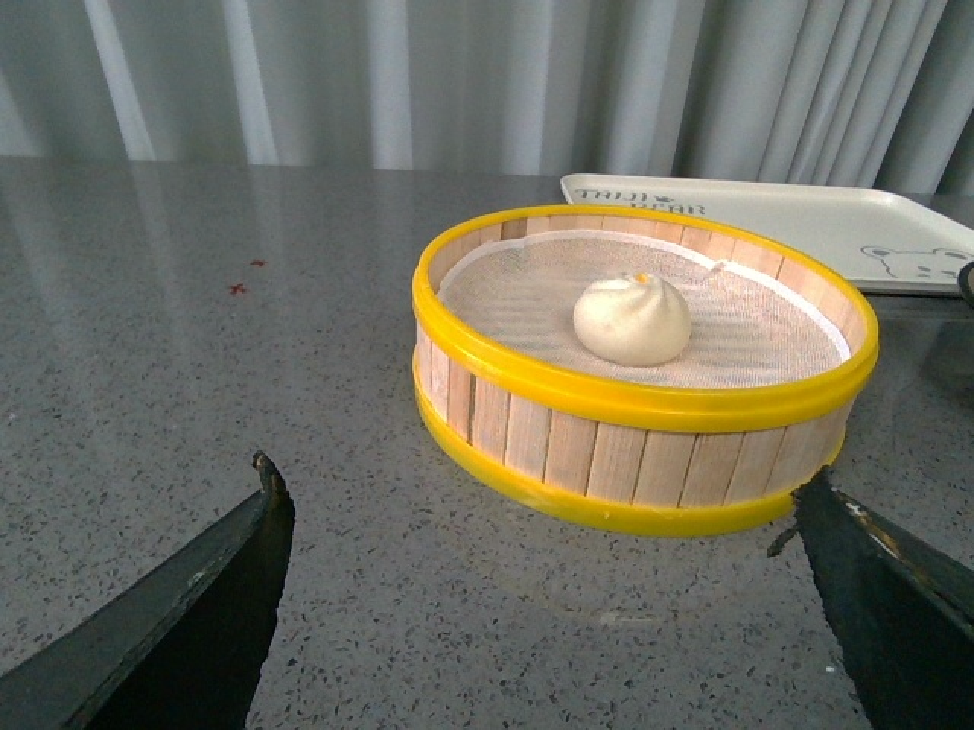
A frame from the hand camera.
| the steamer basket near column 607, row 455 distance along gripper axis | 0.100 m |
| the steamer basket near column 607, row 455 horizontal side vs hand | right |
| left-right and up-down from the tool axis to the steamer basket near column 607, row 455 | right by 0.036 m, down by 0.067 m |
